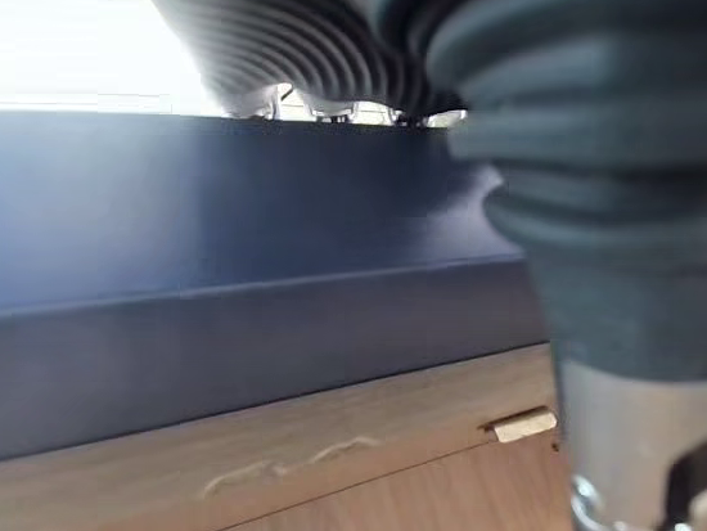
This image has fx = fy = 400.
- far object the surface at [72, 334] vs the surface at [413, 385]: the surface at [413, 385]
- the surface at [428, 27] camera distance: 6.4 cm
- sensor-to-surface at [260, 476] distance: 7.6 cm
